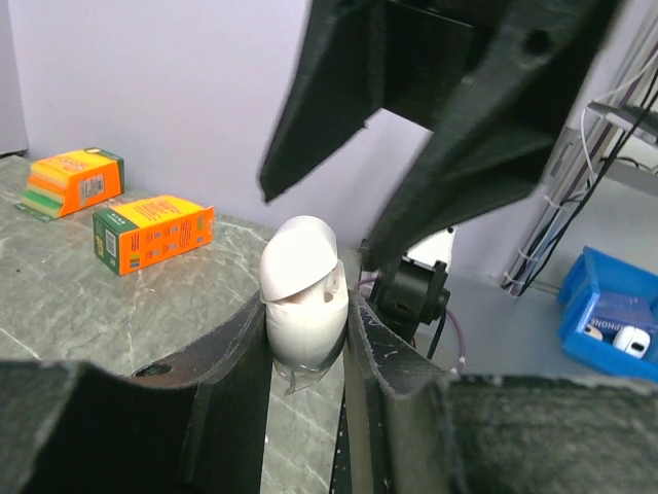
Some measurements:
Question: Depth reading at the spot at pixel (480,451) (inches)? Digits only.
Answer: 1.2

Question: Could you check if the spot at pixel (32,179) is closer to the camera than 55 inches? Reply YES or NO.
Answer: YES.

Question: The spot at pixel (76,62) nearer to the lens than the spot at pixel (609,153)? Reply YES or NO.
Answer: NO.

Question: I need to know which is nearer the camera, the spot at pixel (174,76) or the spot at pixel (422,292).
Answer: spot at pixel (422,292)

